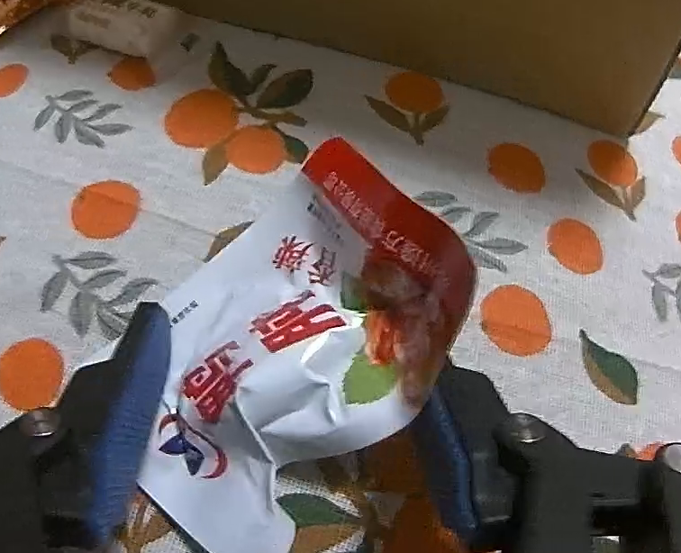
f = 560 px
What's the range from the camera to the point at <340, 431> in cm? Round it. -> 10
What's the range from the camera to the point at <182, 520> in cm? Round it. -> 10
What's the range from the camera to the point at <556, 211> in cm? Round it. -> 16
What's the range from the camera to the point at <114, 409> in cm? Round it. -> 8
